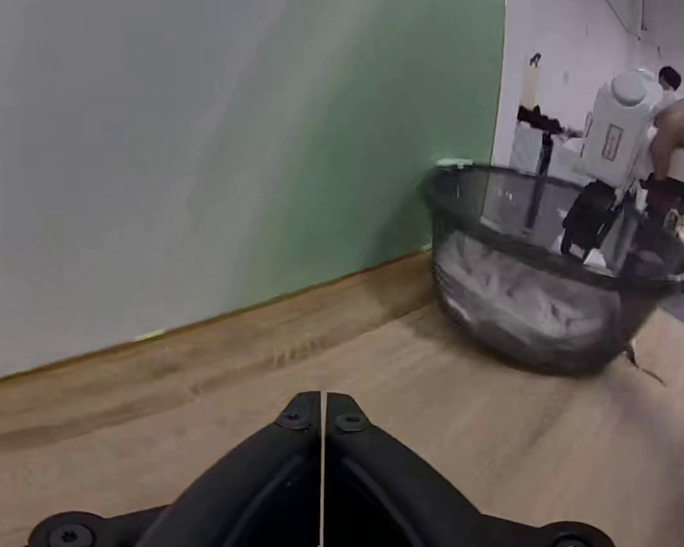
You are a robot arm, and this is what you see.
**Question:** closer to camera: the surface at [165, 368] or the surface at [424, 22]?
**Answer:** the surface at [165, 368]

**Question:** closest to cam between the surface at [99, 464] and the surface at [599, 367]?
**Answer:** the surface at [99, 464]

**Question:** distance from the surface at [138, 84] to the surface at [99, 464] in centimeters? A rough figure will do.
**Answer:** ~31 cm

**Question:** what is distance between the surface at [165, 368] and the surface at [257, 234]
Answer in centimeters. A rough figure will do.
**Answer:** ~17 cm

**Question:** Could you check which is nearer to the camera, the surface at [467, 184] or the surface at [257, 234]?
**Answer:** the surface at [257, 234]

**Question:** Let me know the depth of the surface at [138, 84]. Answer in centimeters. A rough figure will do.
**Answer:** ~24 cm

